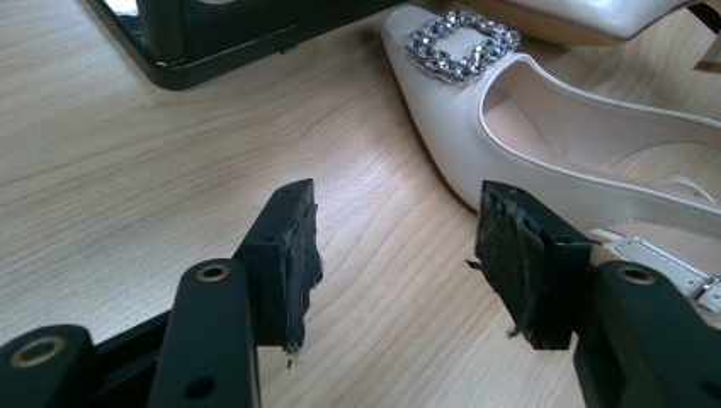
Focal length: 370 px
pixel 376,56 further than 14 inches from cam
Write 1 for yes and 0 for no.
0
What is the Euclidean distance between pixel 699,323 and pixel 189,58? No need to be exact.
19 centimetres
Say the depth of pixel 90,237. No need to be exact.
13 centimetres
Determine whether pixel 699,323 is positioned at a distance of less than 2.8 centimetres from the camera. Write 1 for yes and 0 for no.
0
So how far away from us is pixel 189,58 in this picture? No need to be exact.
16 centimetres
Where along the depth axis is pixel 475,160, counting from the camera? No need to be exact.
17 centimetres
